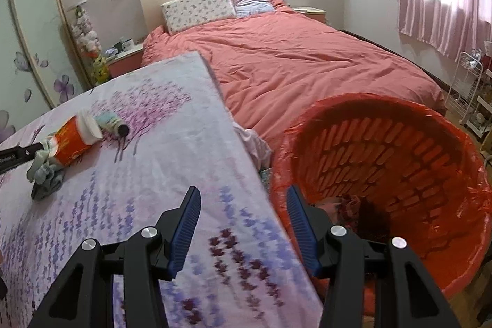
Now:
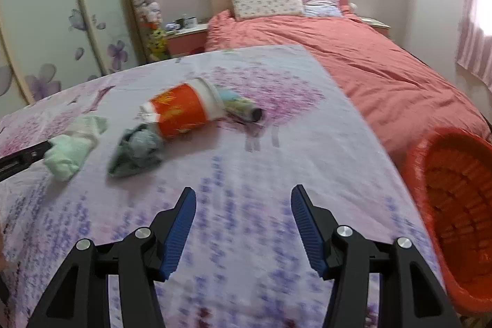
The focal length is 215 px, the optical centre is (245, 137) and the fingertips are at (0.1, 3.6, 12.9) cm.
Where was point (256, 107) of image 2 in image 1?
[121, 124]
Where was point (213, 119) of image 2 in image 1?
[93, 142]
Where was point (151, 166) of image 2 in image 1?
[56, 187]
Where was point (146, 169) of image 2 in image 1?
[53, 190]
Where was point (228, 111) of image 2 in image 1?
[108, 132]
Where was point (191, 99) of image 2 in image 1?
[74, 130]
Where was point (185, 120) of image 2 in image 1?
[73, 148]
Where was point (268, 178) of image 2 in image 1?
[122, 183]
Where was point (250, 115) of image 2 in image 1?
[117, 132]
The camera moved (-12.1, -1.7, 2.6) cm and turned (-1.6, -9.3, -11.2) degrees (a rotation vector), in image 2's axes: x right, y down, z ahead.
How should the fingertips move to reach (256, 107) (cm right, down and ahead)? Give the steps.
In image 1: (121, 124)
Lens distortion: too large to triangulate
Estimated depth ≈ 23.4 cm
Right of the camera = (x − centre x) × depth ÷ focal length = (256 − 245) × 23.4 ÷ 215 = 1.2 cm
Down from the camera = (y − centre y) × depth ÷ focal length = (107 − 137) × 23.4 ÷ 215 = -3.3 cm
From the fingertips = (right, down, depth) − fingertips = (1.2, -3.3, 23.4) − (0.1, 3.6, 12.9) = (1.1, -6.9, 10.5) cm
Between the fingers? no
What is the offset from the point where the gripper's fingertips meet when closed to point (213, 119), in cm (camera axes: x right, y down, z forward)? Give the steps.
In image 1: (93, 142)
Lens distortion: too large to triangulate
Estimated depth ≈ 23.0 cm
Right of the camera = (x − centre x) × depth ÷ focal length = (213 − 245) × 23.0 ÷ 215 = -3.4 cm
Down from the camera = (y − centre y) × depth ÷ focal length = (119 − 137) × 23.0 ÷ 215 = -1.9 cm
From the fingertips = (right, down, depth) − fingertips = (-3.4, -1.9, 23.0) − (0.1, 3.6, 12.9) = (-3.5, -5.5, 10.1) cm
Between the fingers? no
